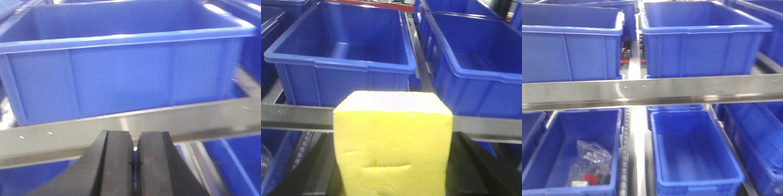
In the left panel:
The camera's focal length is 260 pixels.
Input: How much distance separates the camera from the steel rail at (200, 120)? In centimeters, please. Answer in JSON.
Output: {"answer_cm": 53}
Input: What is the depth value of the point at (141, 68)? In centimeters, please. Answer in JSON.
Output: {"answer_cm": 47}
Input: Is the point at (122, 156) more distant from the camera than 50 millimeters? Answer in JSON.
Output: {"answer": true}
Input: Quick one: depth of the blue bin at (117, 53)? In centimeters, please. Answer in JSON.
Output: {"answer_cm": 45}
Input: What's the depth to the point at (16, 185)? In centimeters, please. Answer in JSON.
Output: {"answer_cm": 124}
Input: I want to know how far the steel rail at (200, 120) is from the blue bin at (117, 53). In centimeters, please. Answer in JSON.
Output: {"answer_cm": 23}
